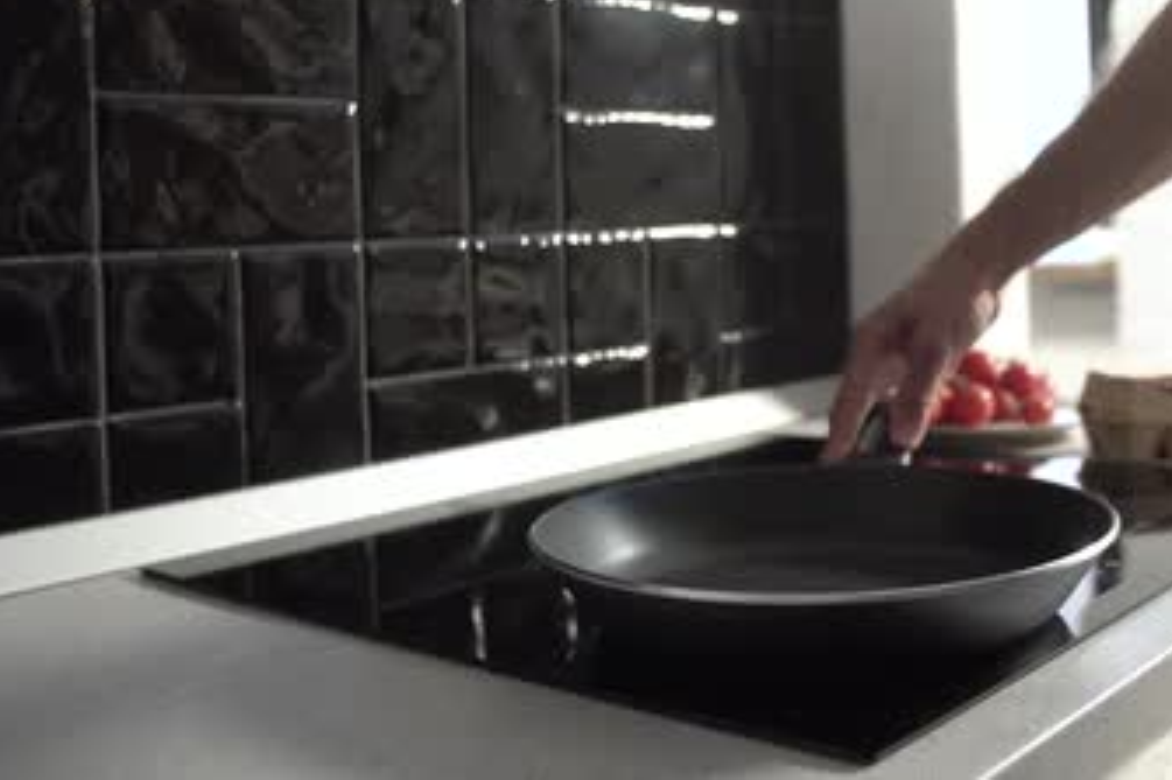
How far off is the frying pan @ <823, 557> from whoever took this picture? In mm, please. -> 1175 millimetres
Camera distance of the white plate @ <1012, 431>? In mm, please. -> 1535 millimetres
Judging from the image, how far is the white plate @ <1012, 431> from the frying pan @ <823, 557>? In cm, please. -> 38.9 centimetres
